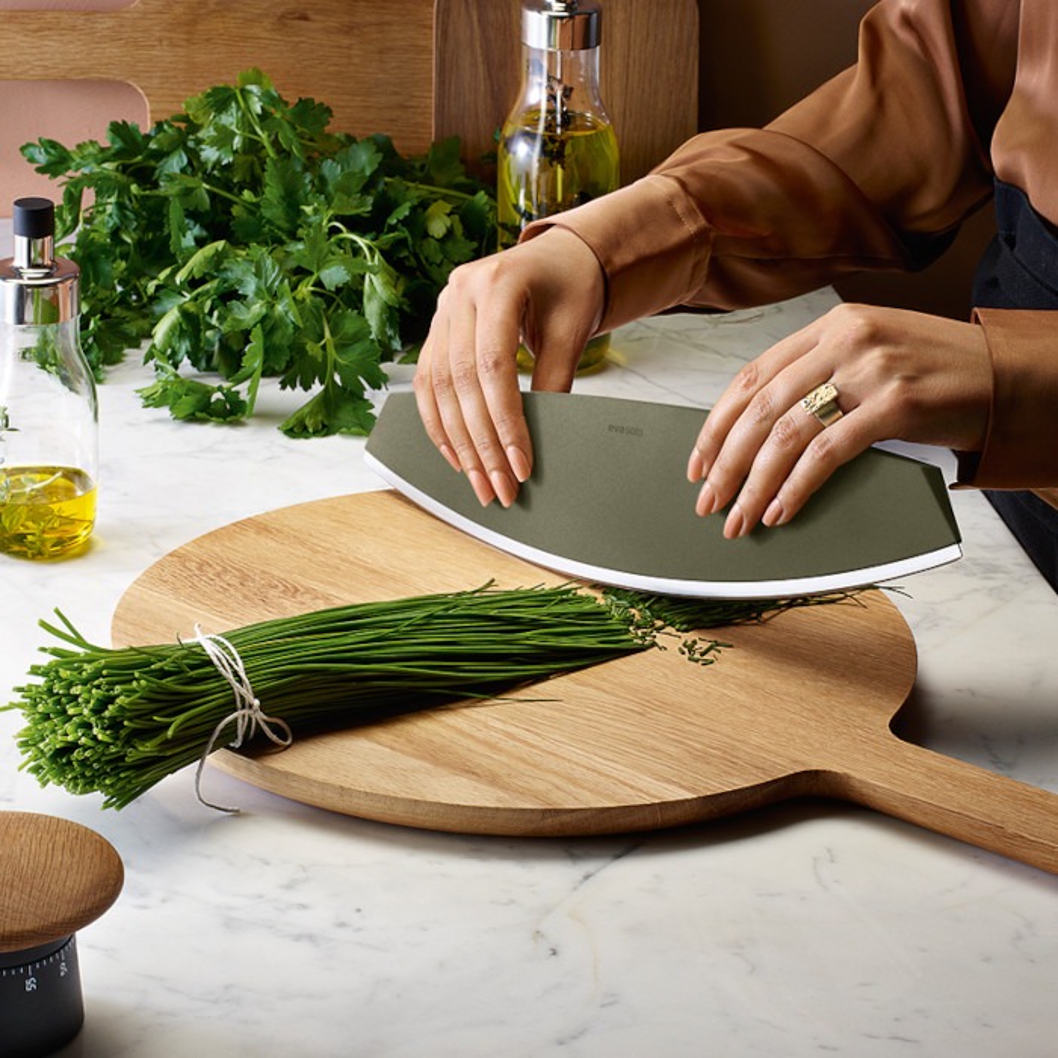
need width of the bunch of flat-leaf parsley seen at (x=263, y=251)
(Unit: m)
0.270 meters.
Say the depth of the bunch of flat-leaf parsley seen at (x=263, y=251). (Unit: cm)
143.9 centimeters.
